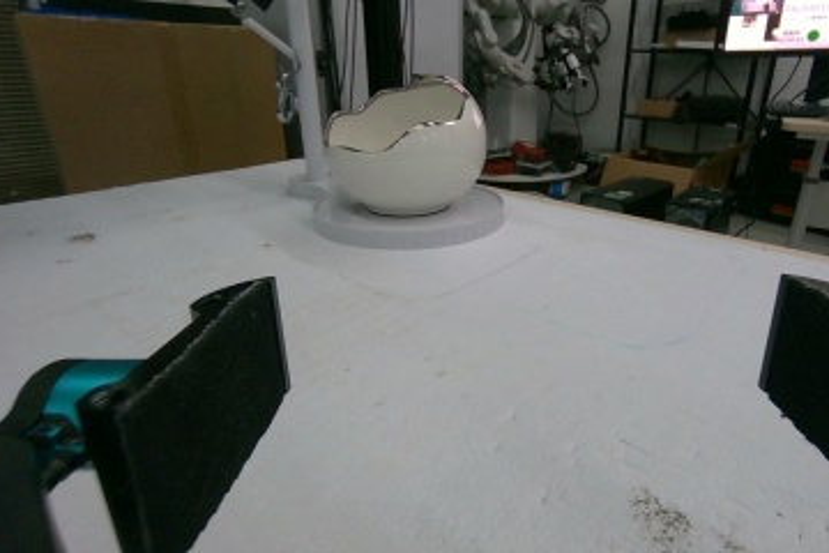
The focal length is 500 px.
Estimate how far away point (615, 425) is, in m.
0.198
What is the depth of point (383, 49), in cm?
144.4
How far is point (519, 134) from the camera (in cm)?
328.6
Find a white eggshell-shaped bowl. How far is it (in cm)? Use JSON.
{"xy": [404, 144], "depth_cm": 35.8}
